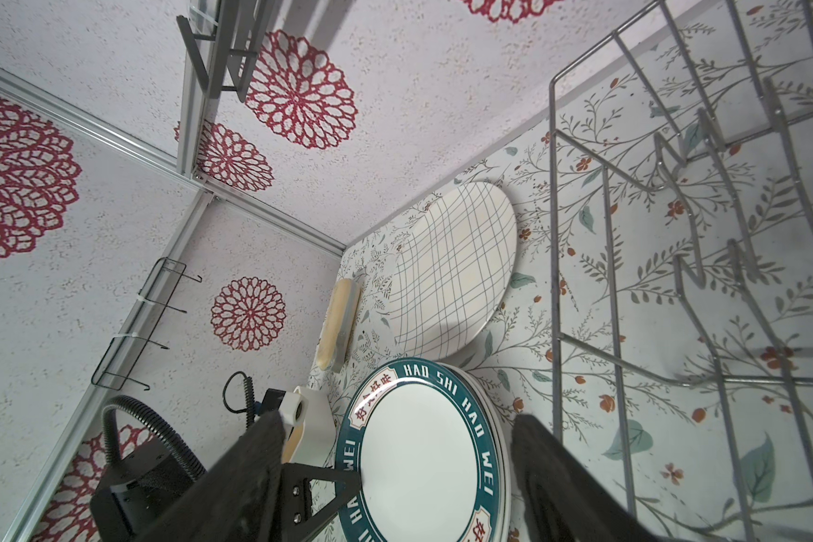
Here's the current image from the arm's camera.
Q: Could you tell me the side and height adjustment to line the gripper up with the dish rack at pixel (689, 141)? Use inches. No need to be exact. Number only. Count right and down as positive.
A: +10, -2
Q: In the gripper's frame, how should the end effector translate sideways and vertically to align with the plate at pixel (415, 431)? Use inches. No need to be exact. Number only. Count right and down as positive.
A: +1, +9
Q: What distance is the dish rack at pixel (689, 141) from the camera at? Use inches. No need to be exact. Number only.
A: 11
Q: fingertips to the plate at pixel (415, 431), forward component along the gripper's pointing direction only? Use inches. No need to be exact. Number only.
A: 7
